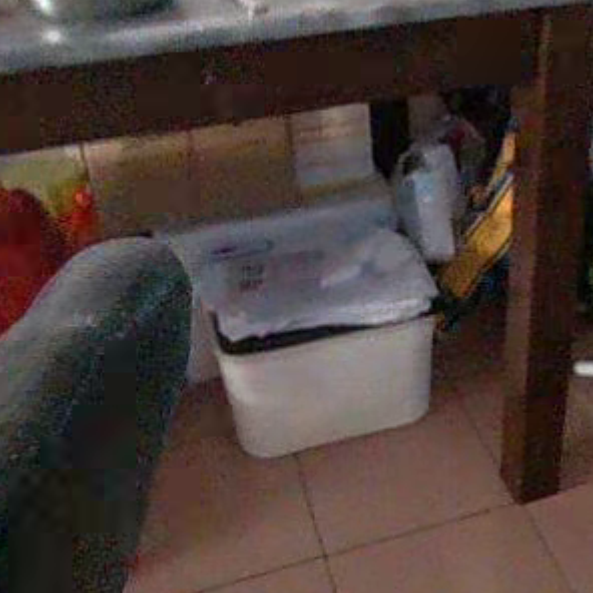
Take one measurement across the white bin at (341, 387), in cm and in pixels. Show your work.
Real size ~ 29.5 cm
Opposite edges: (230, 404), (430, 375)
Size in pixels = sqrt((430 - 230)**2 + (404 - 375)**2) = 202 px
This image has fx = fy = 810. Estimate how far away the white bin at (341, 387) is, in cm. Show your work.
Distance from the camera = focal length * real size / size in pixels = 810 * 29.5 / 202 = 118.3 cm
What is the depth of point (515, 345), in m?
0.98
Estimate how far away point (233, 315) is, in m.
1.11
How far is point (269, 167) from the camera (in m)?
1.23
